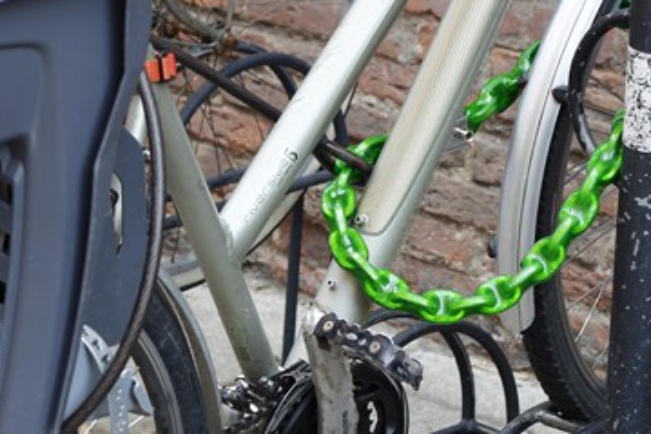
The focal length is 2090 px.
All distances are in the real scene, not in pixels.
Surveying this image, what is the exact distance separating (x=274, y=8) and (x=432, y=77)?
5.02 feet

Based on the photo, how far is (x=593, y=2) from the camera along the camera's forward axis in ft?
8.77

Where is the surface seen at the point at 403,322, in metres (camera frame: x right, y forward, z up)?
(0.16, 4.26, -0.21)

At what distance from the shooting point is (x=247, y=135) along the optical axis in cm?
426

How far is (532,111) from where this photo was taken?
270 centimetres

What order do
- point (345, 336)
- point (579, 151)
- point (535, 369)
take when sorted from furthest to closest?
1. point (579, 151)
2. point (535, 369)
3. point (345, 336)

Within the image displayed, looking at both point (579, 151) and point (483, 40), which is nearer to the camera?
point (483, 40)

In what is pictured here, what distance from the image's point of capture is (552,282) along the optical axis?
2873 millimetres

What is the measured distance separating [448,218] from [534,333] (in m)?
1.12

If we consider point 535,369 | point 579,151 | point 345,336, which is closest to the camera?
point 345,336

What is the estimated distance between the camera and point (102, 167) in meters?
2.05

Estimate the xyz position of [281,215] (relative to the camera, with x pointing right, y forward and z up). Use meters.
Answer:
(-0.06, 3.07, 0.00)

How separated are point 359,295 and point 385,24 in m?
0.34

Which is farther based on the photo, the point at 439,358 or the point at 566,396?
the point at 439,358

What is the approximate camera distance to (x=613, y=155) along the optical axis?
2.69m

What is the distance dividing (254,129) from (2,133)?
7.49 feet

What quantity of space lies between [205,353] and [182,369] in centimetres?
4

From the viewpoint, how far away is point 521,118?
2724 mm

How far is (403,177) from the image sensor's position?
262 centimetres

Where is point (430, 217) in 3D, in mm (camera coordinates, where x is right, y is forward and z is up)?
(203, 4029, 0)

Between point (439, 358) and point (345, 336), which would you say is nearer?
point (345, 336)

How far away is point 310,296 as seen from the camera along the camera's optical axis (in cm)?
438

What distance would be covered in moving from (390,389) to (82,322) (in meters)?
0.63
